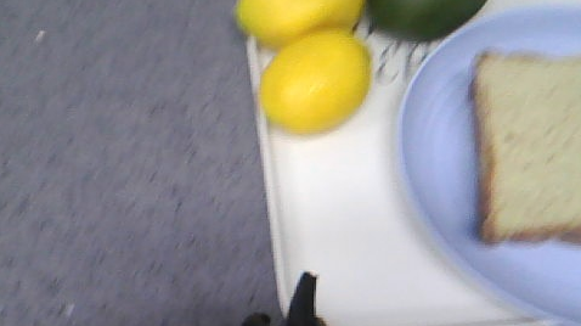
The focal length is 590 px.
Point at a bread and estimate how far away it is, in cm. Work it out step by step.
Pixel: (577, 134)
Opposite edges: (576, 56), (576, 241)
Size in the image = 241 - 56 = 185 px
Actual size ≈ 10.5 cm
Distance from the camera = focal length · actual size / size in the image = 590 · 10.5 / 185 = 33.5 cm
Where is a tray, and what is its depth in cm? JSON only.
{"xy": [345, 225], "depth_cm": 36.8}
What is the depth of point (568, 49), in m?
0.408
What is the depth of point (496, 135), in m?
0.328
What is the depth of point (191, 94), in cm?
40.6
